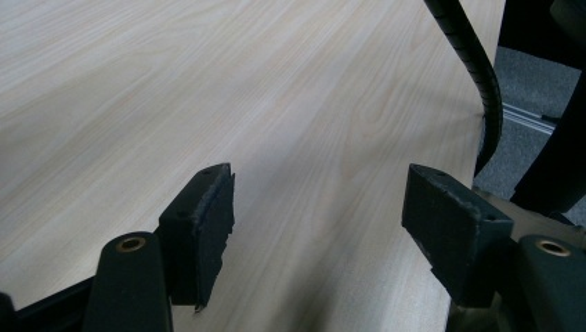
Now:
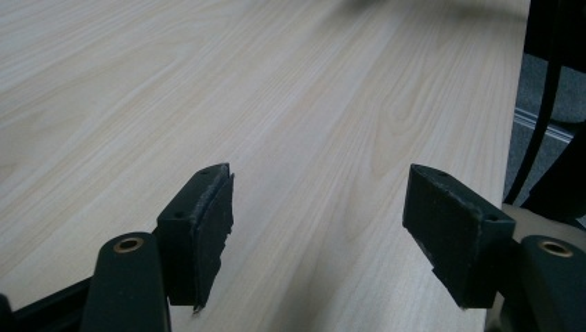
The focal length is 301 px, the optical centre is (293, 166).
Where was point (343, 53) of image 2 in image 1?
[317, 57]
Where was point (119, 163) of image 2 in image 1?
[92, 173]
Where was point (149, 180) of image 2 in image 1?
[121, 188]
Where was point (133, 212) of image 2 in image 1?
[104, 220]
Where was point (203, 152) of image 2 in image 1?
[175, 159]
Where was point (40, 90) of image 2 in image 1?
[16, 103]
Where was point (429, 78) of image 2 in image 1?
[401, 79]
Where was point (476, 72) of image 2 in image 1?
[448, 73]
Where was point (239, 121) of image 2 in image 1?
[212, 127]
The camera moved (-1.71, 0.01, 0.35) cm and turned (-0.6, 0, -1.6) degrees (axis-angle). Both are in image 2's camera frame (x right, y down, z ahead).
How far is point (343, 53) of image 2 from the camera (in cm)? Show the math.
Same point in image 1: (317, 57)
Lens distortion: small
With the camera's turn undone = (317, 57) rotated by (0.6, 0, 1.6) degrees = (320, 54)
Parallax in x = 320 - 343 = -23 px
Pixels from centre = 320 - 293 = 27 px
Depth = (focal length * move right - pixels from centre * move ahead) / parallax = (301 * (-1.71) - 27 * 0.35) / (-23) = (-514.71 - 9.45) / (-23) = -524.16 / (-23) = 22.8 cm
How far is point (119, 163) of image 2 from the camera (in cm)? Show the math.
Same point in image 1: (92, 173)
Lens distortion: small
With the camera's turn undone = (92, 173) rotated by (0.6, 0, 1.6) degrees = (92, 164)
Parallax in x = 92 - 119 = -27 px
Pixels from centre = 92 - 293 = -201 px
Depth = (focal length * move right - pixels from centre * move ahead) / parallax = (301 * (-1.71) - (-201) * 0.35) / (-27) = (-514.71 - (-70.35)) / (-27) = -444.36 / (-27) = 16.5 cm
